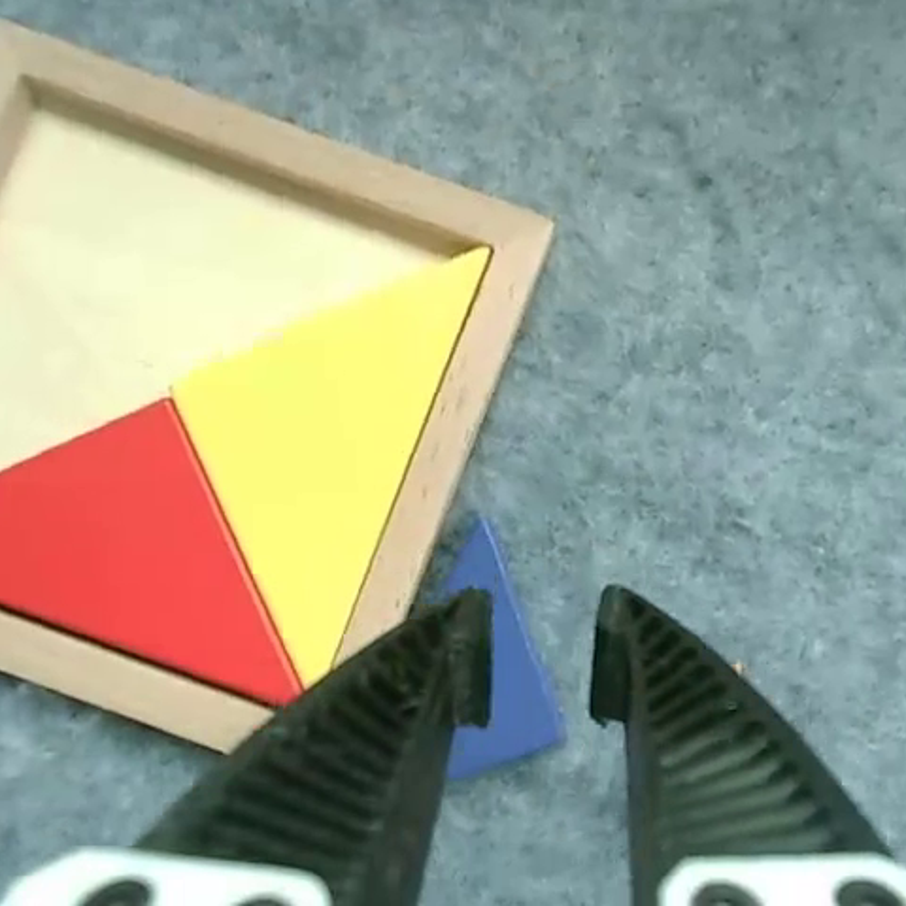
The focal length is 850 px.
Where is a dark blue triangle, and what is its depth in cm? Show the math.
Position in the image: (510, 652)
Edges: (485, 519), (506, 761)
Span in pixels = √((506 − 485)² + (761 − 519)²) = 243 px
Real span ≈ 4.7 cm
Depth = focal length × real span / span in pixels = 850 × 4.7 / 243 = 16.4 cm
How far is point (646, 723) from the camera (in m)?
0.098
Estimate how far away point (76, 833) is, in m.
0.169
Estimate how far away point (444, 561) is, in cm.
17.3
